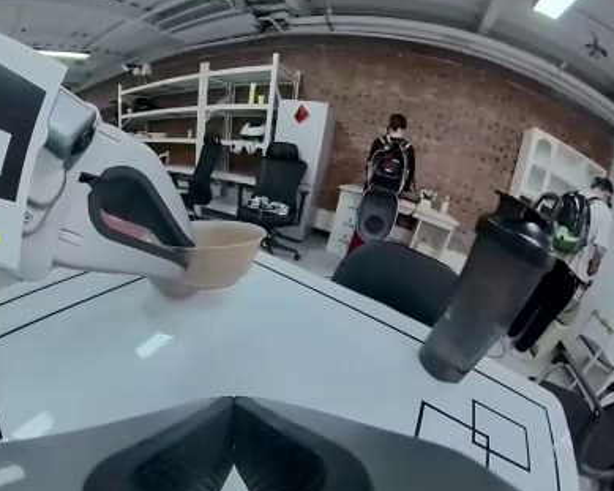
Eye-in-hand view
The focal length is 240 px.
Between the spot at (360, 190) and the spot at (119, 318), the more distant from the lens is the spot at (360, 190).
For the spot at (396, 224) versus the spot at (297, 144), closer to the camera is the spot at (297, 144).
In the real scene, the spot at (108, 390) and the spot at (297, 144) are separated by two hundred sixty-five centimetres, point to point.
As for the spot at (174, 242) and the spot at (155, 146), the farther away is the spot at (155, 146).
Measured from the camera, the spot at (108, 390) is fourteen centimetres away.
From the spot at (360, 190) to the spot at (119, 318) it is two hundred sixty-one centimetres.
